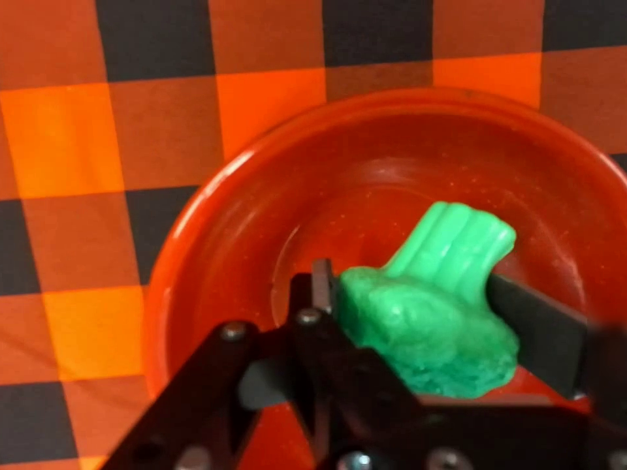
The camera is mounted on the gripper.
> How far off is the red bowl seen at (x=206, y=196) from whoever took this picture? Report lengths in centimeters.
13.5 centimeters.
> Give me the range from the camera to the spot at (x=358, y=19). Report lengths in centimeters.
17.5 centimeters.
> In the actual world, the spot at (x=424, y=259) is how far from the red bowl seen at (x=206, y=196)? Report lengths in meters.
0.072 meters.
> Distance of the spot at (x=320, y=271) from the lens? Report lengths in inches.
6.0 inches.
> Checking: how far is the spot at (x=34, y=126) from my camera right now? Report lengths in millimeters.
183 millimeters.
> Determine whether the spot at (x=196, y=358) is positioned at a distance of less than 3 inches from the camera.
No.
